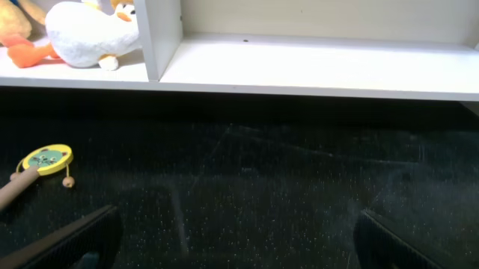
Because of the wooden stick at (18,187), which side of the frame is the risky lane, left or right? left
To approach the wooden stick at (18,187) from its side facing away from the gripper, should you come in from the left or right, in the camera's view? left
